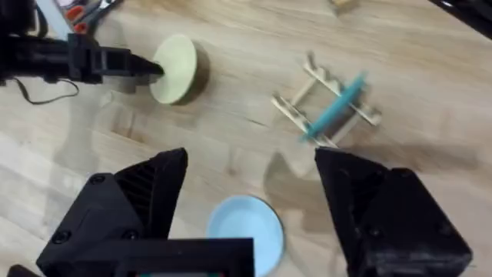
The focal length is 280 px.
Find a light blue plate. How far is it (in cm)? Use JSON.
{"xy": [243, 218], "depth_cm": 41.3}
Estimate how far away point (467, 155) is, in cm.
35.1
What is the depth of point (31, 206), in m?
0.529
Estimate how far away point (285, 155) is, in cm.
41.2
